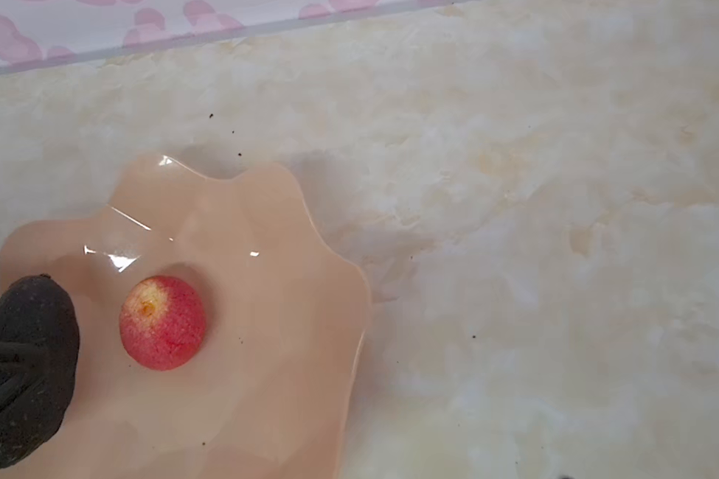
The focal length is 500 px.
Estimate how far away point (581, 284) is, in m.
0.31
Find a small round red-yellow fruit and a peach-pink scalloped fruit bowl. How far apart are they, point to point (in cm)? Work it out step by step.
Small round red-yellow fruit: at (161, 323), depth ≈ 28.9 cm
Peach-pink scalloped fruit bowl: at (268, 396), depth ≈ 29.2 cm
Difference across the image ≈ 7.4 cm
Depth difference = 29.2 − 28.9 = 0.3 cm
Distance = √(difference across the image² + depth difference²) = √(7.4² + 0.3²) = 7.4 cm
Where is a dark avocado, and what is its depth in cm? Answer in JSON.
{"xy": [51, 325], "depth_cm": 26.8}
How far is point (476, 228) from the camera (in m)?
0.34
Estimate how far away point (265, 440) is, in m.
0.28
